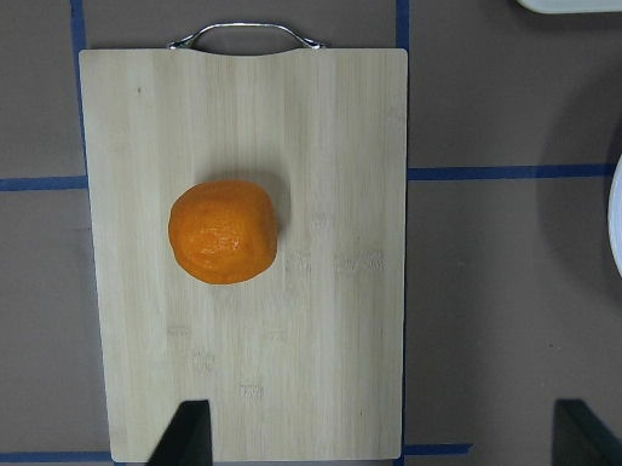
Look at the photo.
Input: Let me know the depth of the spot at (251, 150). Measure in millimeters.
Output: Its depth is about 419 mm.
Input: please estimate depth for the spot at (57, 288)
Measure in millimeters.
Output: It's roughly 459 mm from the lens.
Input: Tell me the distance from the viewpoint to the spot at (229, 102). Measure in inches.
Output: I'd estimate 16.2 in.
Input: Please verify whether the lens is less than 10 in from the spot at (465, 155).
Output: No
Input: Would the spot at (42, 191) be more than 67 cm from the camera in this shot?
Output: No
